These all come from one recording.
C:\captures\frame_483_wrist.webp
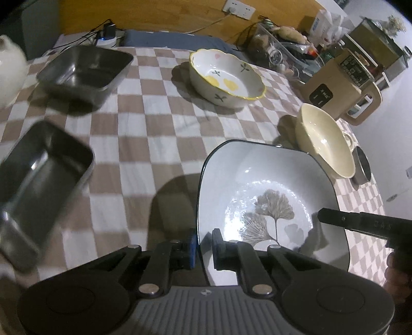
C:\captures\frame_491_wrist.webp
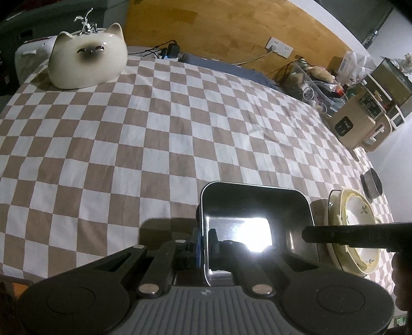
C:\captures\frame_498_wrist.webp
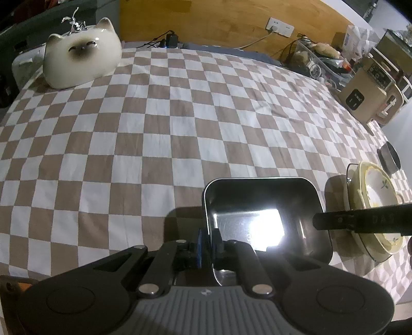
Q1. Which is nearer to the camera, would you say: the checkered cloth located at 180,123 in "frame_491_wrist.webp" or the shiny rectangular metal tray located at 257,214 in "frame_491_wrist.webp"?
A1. shiny rectangular metal tray

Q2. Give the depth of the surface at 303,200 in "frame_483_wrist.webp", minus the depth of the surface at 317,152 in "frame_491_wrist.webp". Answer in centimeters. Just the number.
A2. -21.7

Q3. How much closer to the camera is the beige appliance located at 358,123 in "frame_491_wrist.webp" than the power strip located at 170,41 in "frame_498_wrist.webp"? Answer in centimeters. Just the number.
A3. 18.8

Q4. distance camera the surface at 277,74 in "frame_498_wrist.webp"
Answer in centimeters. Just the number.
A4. 43.4

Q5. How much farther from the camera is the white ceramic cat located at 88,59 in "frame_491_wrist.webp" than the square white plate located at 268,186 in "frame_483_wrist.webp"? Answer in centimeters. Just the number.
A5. 3.3

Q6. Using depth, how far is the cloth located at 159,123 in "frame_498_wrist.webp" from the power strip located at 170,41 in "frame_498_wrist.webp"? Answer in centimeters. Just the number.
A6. 67.7

